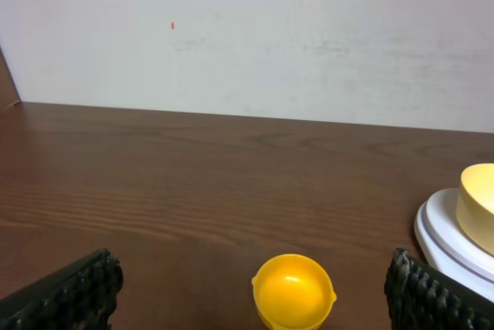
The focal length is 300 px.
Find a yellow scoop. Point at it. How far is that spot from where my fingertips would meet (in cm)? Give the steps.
Where the fingertips would meet: at (253, 271), depth ≈ 9.5 cm
Yellow scoop: at (295, 296), depth ≈ 26.1 cm
Ahead = object depth - fingertip depth = 26.1 - 9.5 = 16.6 cm
Right of the fingertips ≈ 3.4 cm
Down from the fingertips ≈ 8.1 cm
Total distance = √(ahead² + right² + down²) = √(16.6² + 3.4² + 8.1²) = 18.8 cm
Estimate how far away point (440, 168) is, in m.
0.466
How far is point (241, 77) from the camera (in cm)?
57.5
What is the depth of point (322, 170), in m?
0.449
